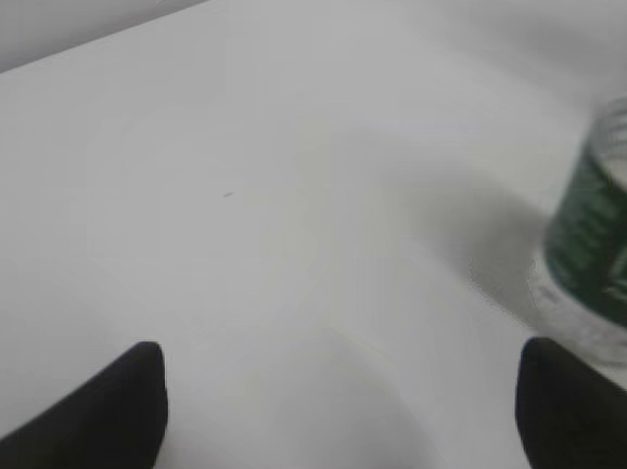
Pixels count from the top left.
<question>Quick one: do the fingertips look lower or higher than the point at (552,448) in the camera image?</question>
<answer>Higher</answer>
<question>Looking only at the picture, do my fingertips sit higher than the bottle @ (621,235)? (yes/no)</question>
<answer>No</answer>
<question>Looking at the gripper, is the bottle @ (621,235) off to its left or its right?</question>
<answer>right</answer>
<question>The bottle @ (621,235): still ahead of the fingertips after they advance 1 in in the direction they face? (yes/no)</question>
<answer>Yes</answer>
